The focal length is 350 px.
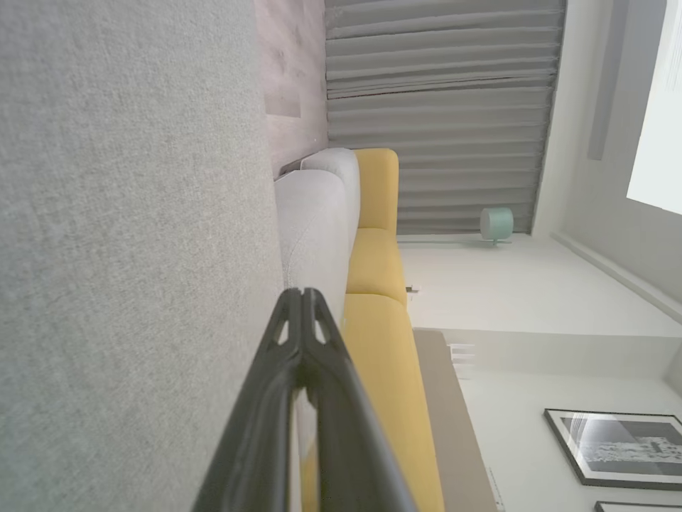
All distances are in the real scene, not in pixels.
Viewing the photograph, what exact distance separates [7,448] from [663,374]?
2.759 meters

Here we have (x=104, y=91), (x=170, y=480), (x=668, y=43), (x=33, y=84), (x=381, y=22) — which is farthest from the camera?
(x=381, y=22)

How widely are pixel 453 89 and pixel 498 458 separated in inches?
115.68

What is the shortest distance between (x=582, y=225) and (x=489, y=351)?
194.9 centimetres

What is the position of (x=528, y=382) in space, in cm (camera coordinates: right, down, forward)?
(103.2, 70.2, 200.7)

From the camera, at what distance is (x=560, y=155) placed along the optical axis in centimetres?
333.8

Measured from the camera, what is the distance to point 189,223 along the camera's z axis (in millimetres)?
187

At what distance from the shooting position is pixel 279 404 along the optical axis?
0.066 m

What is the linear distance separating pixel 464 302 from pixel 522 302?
35.5 centimetres

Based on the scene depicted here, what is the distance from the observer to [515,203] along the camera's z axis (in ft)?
11.763

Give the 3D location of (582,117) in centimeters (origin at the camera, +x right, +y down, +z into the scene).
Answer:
(205.4, -118.2, 321.3)

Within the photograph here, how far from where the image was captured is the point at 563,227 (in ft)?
11.678

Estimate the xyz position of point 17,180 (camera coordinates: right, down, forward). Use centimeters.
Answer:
(-9.9, -2.3, 9.4)

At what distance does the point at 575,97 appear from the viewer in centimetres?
316.6

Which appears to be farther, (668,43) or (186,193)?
(668,43)

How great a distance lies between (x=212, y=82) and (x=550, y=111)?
3.774 meters

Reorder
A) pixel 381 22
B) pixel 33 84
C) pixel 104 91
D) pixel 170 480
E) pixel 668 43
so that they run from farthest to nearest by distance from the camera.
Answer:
pixel 381 22
pixel 668 43
pixel 170 480
pixel 104 91
pixel 33 84

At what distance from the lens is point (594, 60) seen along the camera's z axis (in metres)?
3.057

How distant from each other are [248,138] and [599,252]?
3.510 metres

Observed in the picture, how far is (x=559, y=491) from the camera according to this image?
139.9 cm

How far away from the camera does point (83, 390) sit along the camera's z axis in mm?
116

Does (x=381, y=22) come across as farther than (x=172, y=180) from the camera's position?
Yes
